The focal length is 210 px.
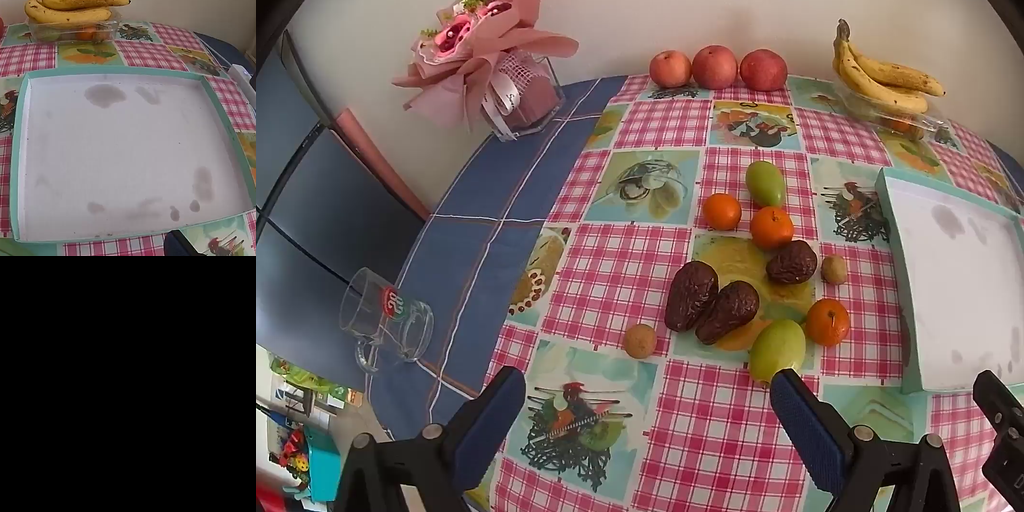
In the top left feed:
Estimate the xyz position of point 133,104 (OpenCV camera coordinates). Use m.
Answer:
(0.008, -0.034, 0.300)

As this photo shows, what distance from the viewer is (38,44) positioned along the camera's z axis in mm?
377

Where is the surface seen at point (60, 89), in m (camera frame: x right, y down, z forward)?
(-0.097, -0.061, 0.293)

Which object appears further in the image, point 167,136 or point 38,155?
point 167,136

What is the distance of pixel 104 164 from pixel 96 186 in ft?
0.09

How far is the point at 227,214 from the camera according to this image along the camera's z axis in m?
0.23

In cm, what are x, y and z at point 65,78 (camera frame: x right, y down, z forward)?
(-9.0, -7.7, 29.3)

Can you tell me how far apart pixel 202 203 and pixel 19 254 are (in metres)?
0.22

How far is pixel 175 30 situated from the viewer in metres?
0.53

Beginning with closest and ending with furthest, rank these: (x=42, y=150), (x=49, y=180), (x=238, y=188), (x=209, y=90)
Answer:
(x=49, y=180)
(x=42, y=150)
(x=238, y=188)
(x=209, y=90)

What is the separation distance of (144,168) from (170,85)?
0.17m

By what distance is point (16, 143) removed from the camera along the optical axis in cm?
19.9

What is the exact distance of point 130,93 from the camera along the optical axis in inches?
12.40

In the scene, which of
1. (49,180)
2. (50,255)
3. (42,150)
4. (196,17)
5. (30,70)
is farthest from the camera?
(196,17)

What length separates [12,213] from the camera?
15.2 cm

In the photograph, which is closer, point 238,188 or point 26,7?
point 238,188

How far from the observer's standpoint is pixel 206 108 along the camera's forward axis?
13.25 inches

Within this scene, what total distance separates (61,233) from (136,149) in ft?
0.44

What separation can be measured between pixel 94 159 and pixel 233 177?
0.20 m

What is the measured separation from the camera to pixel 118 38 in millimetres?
439

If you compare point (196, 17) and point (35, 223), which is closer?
point (35, 223)

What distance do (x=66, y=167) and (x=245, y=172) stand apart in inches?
9.52

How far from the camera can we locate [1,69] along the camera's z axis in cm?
30.6
